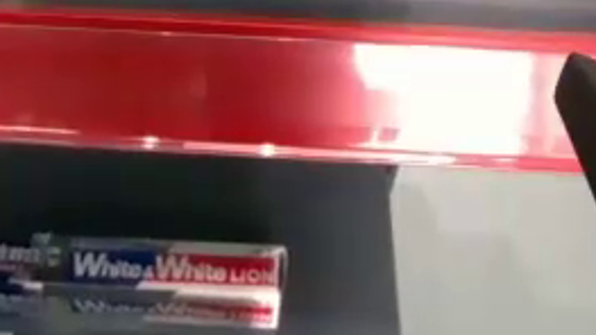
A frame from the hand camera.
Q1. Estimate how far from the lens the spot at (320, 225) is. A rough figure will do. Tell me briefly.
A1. The spot at (320, 225) is at a depth of 64 centimeters.

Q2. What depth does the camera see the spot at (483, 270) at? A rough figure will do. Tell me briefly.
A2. The spot at (483, 270) is at a depth of 120 centimeters.

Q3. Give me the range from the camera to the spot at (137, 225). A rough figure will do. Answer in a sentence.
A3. The z-distance from the camera to the spot at (137, 225) is 63 centimeters.

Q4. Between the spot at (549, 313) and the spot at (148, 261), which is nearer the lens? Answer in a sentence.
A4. Looking at the spot at (148, 261) and the spot at (549, 313), what sits nearer the lens is the spot at (148, 261).

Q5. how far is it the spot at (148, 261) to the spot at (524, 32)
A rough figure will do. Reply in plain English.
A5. Straight-line distance, the spot at (148, 261) to the spot at (524, 32): 43 centimeters.

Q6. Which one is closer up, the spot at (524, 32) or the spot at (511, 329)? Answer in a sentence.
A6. The nearer to the camera, of the spot at (524, 32) and the spot at (511, 329), is the spot at (524, 32).

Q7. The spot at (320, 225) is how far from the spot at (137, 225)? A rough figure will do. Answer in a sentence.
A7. From the spot at (137, 225) to the spot at (320, 225) it is 16 centimeters.

